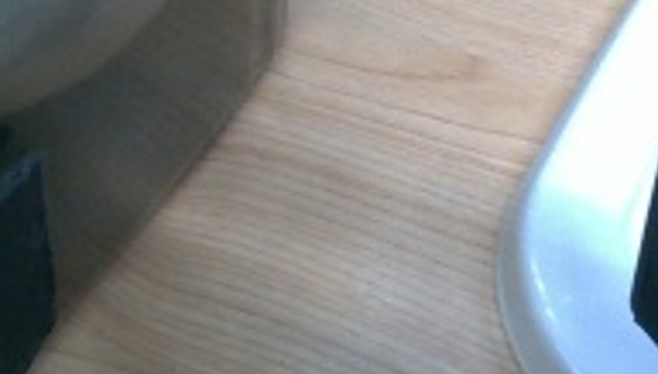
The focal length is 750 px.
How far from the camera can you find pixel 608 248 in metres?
0.134

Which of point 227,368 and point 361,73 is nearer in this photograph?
point 227,368

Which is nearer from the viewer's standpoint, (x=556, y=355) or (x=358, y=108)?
(x=556, y=355)

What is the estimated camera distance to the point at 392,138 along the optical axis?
0.531 ft

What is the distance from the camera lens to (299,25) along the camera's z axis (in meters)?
0.181

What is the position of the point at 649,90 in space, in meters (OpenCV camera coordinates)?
(0.064, -0.020, 0.154)

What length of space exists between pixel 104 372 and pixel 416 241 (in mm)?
64

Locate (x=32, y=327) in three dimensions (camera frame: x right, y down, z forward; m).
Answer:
(-0.035, 0.016, 0.085)

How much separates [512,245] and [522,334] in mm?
16

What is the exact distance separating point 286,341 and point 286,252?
0.060 ft

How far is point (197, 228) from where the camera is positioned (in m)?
0.150

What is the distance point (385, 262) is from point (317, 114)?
0.039m

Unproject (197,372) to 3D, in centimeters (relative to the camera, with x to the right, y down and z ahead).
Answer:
(-2.4, 3.3, 13.4)

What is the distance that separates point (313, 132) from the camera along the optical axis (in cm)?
16.3

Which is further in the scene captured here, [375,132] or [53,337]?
[375,132]

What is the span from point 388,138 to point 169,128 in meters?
0.047

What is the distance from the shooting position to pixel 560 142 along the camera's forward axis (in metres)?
0.147

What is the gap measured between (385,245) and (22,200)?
0.081 metres

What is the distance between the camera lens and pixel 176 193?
0.507 ft

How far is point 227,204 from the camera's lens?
153 millimetres

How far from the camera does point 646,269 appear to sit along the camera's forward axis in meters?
0.096
